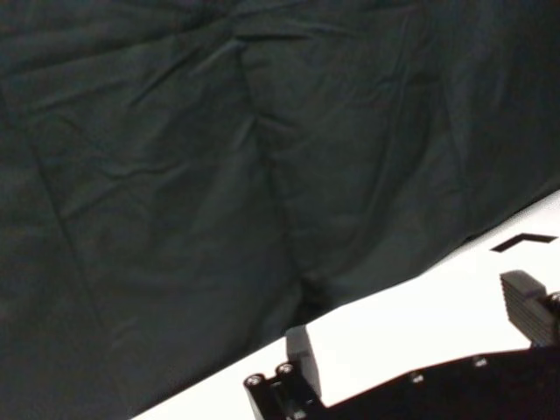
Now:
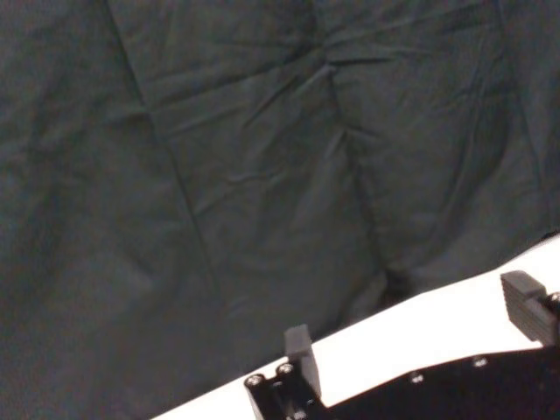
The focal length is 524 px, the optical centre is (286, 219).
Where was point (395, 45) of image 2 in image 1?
[311, 20]
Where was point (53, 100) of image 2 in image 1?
out of view
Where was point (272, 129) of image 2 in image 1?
[167, 112]
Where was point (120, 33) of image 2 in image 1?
out of view
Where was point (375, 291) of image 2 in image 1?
[291, 305]
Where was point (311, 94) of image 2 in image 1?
[215, 73]
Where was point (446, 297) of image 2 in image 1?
[369, 309]
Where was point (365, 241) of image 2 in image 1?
[279, 247]
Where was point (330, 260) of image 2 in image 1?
[239, 271]
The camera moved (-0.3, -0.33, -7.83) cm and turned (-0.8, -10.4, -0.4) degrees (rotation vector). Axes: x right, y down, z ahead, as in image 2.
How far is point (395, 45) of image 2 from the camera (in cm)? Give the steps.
Match in image 1: (311, 20)
Lens distortion: small
With the camera's turn undone = (311, 20) rotated by (0.8, 10.4, 0.4) degrees = (410, 7)
Parallax in y = 7 − 45 = -38 px
Pixels from centre = 7 − 219 = -212 px
Depth = (focal length × move down − pixels from centre × move ahead) / parallax = (524 × (-0.33) − (-212) × (-7.83)) / (-38) = (-172.92 − 1659.96) / (-38) = -1832.88 / (-38) = 48.2 cm
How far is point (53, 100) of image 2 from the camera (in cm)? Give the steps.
Match in image 1: out of view, so can't triangulate
Estimated depth ≈ 40.3 cm
